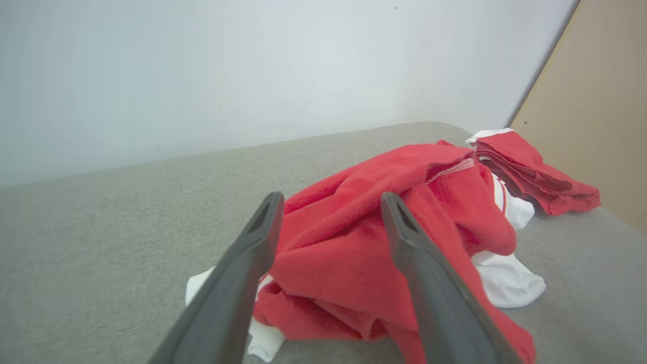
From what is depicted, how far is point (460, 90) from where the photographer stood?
0.81 meters

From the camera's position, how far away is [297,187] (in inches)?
10.87

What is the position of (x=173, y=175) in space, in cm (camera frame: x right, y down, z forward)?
(-16.3, -1.8, 26.3)

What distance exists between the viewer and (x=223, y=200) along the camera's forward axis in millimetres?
241

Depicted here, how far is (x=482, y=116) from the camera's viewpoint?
96.8 cm

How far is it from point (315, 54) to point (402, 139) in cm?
24.9

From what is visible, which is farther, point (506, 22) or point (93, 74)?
point (506, 22)

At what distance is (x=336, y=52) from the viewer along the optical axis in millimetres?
514

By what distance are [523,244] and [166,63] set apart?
21.97 inches

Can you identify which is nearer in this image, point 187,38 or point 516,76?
point 187,38

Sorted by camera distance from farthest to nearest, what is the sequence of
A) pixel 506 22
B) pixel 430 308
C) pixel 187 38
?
pixel 506 22, pixel 187 38, pixel 430 308

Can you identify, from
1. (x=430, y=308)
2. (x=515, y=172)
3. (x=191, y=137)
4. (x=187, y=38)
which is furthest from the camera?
(x=191, y=137)

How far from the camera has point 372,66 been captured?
580mm

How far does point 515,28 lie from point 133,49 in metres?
1.05

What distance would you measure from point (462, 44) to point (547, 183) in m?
0.59

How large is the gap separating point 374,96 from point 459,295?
0.64m

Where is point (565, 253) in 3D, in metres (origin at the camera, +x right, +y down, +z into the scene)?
(0.293, 0.074, 0.281)

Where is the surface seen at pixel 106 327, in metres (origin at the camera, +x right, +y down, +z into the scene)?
(-0.129, 0.081, 0.138)

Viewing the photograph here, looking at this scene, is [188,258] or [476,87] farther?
[476,87]

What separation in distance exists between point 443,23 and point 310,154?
569 mm

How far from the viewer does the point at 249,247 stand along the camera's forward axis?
0.08 meters

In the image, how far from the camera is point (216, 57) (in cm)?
40.8

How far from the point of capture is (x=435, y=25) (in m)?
0.60
